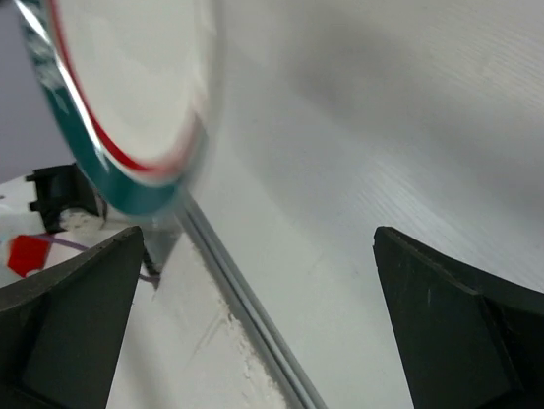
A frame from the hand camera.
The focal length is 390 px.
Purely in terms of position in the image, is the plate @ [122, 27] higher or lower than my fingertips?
higher
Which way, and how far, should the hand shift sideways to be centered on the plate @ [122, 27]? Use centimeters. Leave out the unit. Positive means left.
+7.1
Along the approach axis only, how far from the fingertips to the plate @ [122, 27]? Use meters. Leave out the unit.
0.115
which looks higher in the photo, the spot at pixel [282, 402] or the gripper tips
the gripper tips
